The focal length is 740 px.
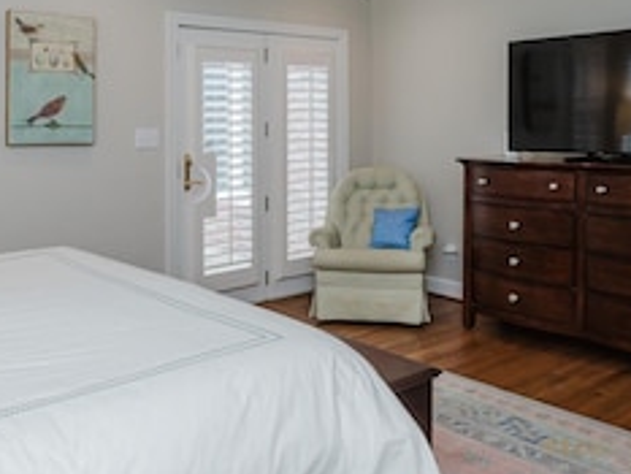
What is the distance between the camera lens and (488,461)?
2.92m

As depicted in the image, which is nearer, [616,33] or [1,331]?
[1,331]

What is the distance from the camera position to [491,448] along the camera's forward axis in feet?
9.95

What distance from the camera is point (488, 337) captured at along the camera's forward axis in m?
4.50

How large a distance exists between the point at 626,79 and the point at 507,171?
0.82m

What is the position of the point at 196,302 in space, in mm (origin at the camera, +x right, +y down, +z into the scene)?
(-361, 185, 2270)

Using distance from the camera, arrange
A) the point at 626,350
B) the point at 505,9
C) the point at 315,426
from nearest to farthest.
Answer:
1. the point at 315,426
2. the point at 626,350
3. the point at 505,9

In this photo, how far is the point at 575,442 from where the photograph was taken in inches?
121

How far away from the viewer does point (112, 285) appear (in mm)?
2489

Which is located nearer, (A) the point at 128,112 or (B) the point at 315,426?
(B) the point at 315,426

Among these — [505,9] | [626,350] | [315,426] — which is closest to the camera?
[315,426]

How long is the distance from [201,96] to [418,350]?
213cm

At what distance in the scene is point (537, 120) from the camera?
14.6 feet

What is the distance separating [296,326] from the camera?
2039 mm

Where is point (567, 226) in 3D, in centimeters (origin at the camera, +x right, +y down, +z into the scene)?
(138, -8, 406)

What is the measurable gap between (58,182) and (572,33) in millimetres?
3212

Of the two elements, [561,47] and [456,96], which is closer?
[561,47]

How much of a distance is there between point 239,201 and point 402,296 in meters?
1.31

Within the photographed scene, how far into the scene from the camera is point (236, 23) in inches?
191

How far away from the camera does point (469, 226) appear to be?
4.54 m

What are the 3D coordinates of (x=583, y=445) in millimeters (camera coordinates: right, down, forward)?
(1065, 807, 3056)

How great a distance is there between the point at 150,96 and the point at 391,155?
2.02m

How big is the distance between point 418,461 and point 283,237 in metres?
3.61
